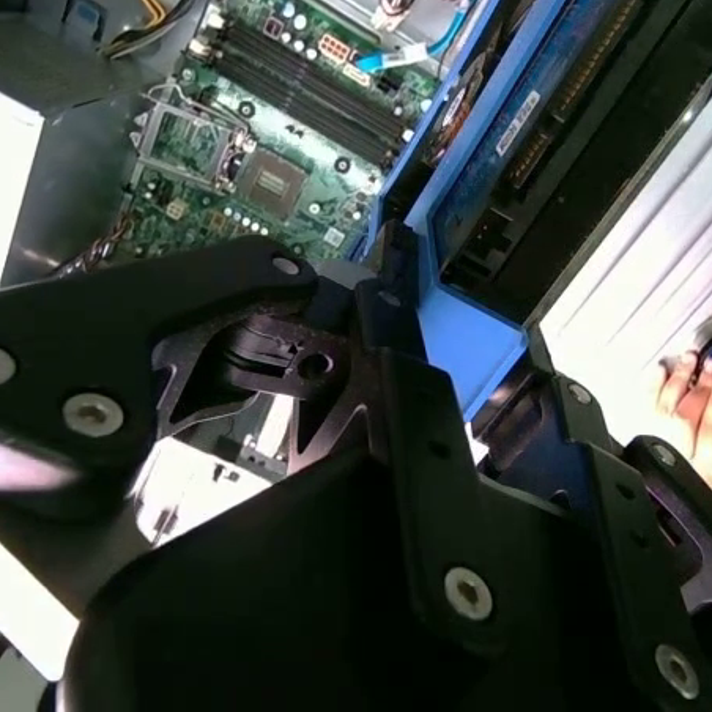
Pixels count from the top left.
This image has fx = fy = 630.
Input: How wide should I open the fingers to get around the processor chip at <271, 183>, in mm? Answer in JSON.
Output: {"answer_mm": 42}
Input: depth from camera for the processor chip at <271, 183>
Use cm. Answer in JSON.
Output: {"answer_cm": 45.3}
